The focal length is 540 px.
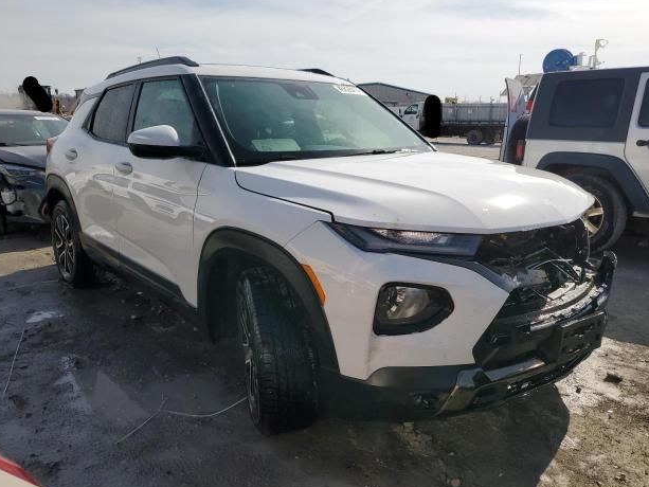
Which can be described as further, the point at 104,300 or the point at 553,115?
the point at 553,115

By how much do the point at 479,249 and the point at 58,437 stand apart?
2194 mm

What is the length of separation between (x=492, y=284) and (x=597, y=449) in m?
1.22

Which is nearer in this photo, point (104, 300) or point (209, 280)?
point (209, 280)

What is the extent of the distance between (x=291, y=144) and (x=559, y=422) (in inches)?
80.1

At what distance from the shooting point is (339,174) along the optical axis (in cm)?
245

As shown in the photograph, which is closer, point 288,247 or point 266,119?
point 288,247

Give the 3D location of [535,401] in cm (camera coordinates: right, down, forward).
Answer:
(116, 87, 293)

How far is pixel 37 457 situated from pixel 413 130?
9.68 feet

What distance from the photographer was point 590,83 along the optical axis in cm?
574

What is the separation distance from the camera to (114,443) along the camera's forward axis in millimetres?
2584

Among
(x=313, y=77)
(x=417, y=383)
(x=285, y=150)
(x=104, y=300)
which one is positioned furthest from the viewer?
(x=104, y=300)

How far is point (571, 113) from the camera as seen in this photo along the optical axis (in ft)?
19.3

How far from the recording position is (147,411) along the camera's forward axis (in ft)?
9.37

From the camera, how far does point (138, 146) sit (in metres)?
2.69

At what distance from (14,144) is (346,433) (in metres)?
6.58

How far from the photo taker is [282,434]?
8.50 feet

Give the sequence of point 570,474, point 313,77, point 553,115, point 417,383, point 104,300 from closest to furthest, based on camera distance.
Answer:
point 417,383 → point 570,474 → point 313,77 → point 104,300 → point 553,115

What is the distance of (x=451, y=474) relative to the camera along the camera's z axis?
2350 mm

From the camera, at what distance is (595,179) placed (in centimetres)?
570

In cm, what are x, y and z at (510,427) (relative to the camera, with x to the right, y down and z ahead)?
(95, 93, 270)

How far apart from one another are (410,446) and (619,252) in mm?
4747

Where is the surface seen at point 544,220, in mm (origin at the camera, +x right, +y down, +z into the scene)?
(905, -93, 2192)
